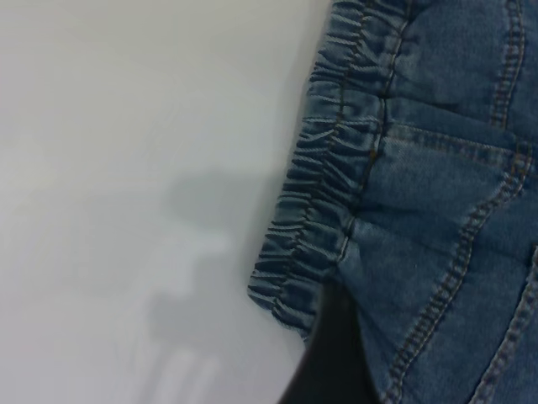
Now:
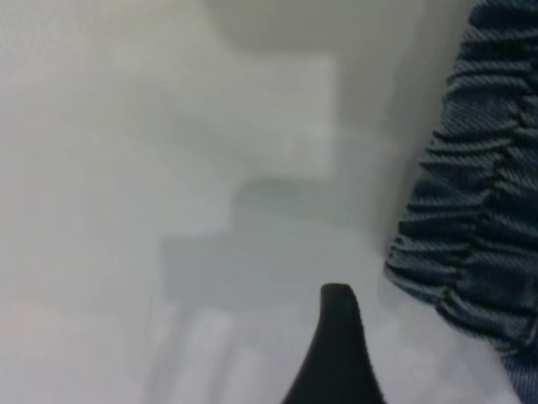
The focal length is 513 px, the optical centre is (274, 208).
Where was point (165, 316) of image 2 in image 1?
[144, 343]
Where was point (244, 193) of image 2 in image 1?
[194, 268]
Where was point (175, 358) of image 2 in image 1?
[147, 371]
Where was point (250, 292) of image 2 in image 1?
[195, 327]
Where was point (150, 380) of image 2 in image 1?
[129, 387]
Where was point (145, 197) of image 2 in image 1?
[141, 271]
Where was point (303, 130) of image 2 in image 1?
[226, 236]
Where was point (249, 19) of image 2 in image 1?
[201, 185]
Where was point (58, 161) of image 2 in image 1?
[96, 251]
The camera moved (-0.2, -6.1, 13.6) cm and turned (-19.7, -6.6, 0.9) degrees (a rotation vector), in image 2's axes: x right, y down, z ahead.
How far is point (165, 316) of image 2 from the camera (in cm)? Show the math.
Match in image 1: (144, 343)
Lens distortion: small
With the camera's turn undone = (144, 343) rotated by (19.7, 6.6, -0.9) degrees = (209, 164)
Shift in y = 164 - 316 = -152 px
Pixels from centre = 164 - 208 = -44 px
Depth = (focal length * move down - pixels from centre * move ahead) / shift = (513 * (-6.1) - (-44) * 13.6) / (-152) = (-3129.3 - (-598.4)) / (-152) = -2530.9 / (-152) = 16.7 cm
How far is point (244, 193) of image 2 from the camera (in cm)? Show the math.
Match in image 1: (194, 268)
Lens distortion: small
With the camera's turn undone = (194, 268) rotated by (19.7, 6.6, -0.9) degrees = (253, 90)
Shift in y = 90 - 193 = -103 px
Pixels from centre = 90 - 208 = -118 px
Depth = (focal length * move down - pixels from centre * move ahead) / shift = (513 * (-6.1) - (-118) * 13.6) / (-103) = (-3129.3 - (-1604.8)) / (-103) = -1524.5 / (-103) = 14.8 cm
